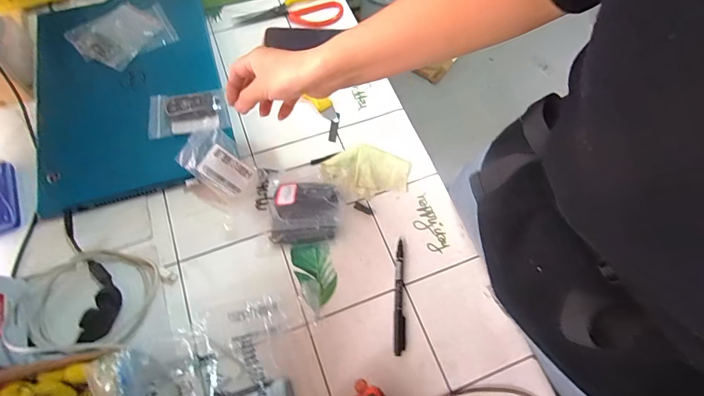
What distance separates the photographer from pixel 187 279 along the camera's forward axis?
0.433 meters

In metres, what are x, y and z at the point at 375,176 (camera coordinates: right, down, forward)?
(0.030, -0.028, 0.493)

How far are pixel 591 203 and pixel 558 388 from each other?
0.901 feet

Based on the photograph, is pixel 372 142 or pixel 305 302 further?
pixel 372 142

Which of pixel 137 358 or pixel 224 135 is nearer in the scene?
pixel 137 358

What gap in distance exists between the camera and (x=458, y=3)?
30.4 centimetres

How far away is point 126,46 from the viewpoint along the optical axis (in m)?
0.533

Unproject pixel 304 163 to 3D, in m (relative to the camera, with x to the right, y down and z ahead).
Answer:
(-0.063, -0.046, 0.502)

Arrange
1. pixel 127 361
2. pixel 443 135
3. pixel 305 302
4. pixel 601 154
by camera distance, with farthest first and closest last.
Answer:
pixel 443 135, pixel 305 302, pixel 127 361, pixel 601 154

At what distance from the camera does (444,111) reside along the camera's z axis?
60.4cm

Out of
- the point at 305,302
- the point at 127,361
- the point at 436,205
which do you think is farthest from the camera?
the point at 436,205

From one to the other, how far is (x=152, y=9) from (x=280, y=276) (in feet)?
1.427

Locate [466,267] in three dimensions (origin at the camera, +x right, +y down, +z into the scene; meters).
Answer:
(0.136, 0.083, 0.452)

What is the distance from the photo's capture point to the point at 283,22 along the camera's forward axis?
597mm

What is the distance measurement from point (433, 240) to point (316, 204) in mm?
150

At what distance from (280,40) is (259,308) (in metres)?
0.406

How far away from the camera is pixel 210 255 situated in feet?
1.466

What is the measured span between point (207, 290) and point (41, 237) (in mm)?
212

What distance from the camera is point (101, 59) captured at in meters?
0.517

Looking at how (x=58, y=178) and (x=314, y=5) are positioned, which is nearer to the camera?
(x=58, y=178)

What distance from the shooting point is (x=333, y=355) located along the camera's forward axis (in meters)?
0.406

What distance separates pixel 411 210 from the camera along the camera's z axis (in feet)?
1.578

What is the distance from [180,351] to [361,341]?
0.623 feet
